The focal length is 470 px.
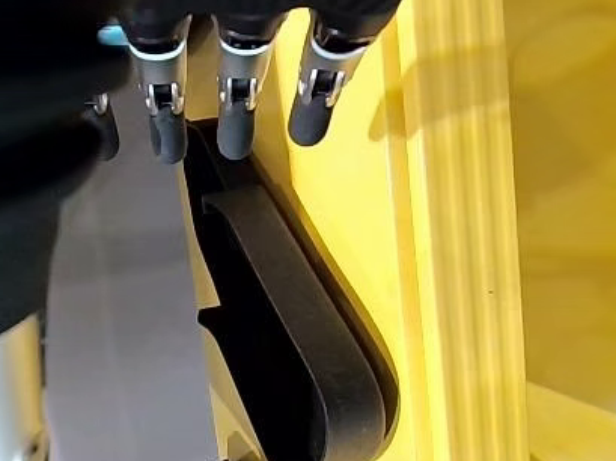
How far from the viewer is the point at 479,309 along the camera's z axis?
0.201 metres

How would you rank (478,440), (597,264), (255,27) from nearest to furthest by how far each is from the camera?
(255,27) → (478,440) → (597,264)

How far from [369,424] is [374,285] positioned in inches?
2.35

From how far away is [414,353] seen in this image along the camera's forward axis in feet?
0.687

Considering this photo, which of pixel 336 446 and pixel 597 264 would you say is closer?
pixel 336 446

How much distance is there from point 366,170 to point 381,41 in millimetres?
52

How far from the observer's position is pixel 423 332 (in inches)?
8.02

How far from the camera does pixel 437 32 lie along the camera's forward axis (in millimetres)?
184

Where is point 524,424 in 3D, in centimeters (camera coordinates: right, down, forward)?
(8.6, 7.8, 21.4)

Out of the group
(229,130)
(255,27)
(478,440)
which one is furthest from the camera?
(478,440)

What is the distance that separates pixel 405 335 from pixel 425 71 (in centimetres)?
10.5

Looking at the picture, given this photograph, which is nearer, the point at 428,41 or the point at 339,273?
the point at 428,41

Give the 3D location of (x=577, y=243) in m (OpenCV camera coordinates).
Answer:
(0.238, 0.011, 0.484)

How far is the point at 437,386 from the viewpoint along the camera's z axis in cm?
20.2

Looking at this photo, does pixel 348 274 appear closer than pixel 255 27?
No

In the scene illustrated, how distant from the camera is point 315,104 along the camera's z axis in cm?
14.5

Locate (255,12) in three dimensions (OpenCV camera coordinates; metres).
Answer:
(-0.009, -0.037, 0.081)

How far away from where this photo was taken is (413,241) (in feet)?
0.676

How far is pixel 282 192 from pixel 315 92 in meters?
0.150

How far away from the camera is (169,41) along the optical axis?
119mm

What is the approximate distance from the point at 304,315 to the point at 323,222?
0.054 metres

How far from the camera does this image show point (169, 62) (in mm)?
127

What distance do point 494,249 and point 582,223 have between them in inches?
12.74
